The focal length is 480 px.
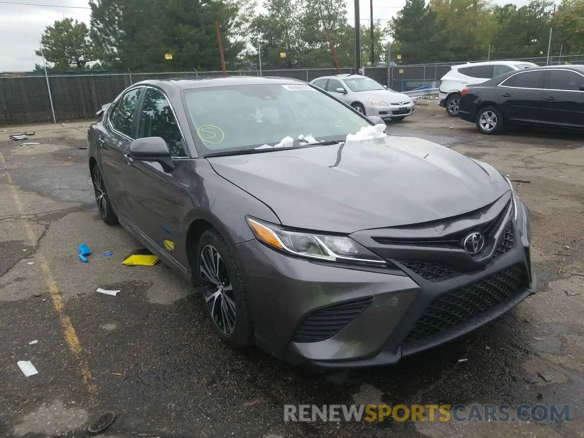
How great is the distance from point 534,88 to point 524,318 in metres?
8.90

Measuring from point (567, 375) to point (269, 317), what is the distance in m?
1.65

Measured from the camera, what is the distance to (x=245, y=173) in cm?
282

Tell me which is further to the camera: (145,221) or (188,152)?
(145,221)

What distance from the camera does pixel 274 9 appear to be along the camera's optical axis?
61.2 meters

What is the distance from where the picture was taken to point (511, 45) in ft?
176

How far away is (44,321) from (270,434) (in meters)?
2.09

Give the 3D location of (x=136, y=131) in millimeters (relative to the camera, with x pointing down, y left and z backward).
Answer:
(-753, 1346, -4109)

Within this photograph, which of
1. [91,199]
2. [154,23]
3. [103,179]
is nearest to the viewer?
[103,179]

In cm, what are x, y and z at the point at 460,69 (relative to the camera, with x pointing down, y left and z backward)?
(-494, -557, -1575)

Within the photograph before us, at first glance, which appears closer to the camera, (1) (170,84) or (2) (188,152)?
(2) (188,152)

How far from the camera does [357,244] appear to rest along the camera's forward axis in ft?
7.32

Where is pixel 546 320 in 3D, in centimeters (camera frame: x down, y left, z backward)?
(67, -167, -313)

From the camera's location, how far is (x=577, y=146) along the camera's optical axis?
9.62m

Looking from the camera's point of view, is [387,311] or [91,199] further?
[91,199]

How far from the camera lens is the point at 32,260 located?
4.63 meters

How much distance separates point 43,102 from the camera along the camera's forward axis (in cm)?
1898

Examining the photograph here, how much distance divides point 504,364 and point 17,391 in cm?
275

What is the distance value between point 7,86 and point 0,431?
19.5 metres

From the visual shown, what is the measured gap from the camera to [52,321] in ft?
11.3

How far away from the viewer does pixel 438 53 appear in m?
52.4

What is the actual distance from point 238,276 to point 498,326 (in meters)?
1.73

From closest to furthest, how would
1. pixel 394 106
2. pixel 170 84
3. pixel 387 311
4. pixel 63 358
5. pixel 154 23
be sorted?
1. pixel 387 311
2. pixel 63 358
3. pixel 170 84
4. pixel 394 106
5. pixel 154 23
